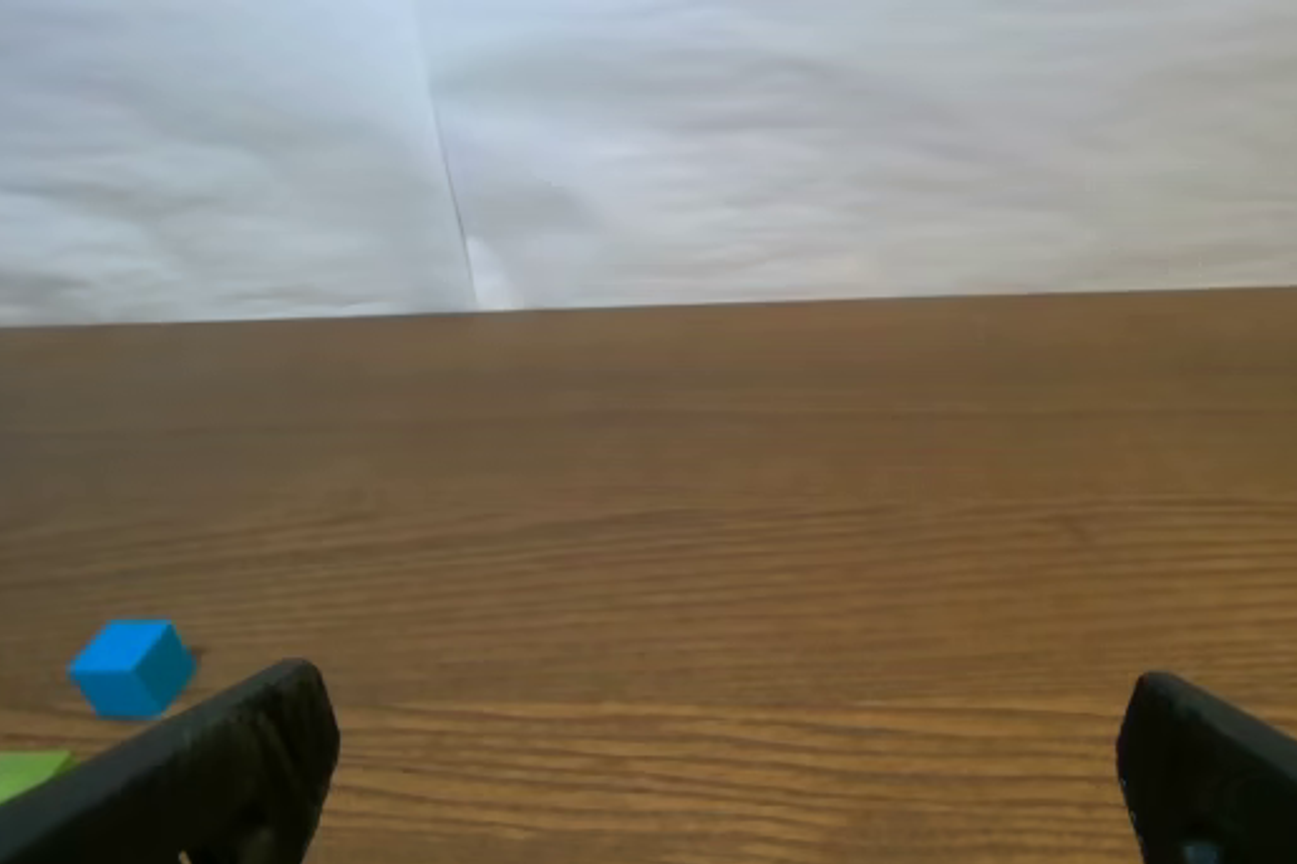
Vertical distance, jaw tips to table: 0.17m.
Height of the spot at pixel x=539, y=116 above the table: 0.14m.
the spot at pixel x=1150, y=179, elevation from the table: 0.08m.
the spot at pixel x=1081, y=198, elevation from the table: 0.07m.
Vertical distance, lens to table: 0.25m.
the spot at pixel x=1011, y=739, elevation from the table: 0.00m.
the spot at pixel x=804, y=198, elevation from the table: 0.08m.
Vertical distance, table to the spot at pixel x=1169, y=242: 0.04m.
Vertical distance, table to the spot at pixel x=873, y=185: 0.09m.
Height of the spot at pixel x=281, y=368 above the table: 0.00m.
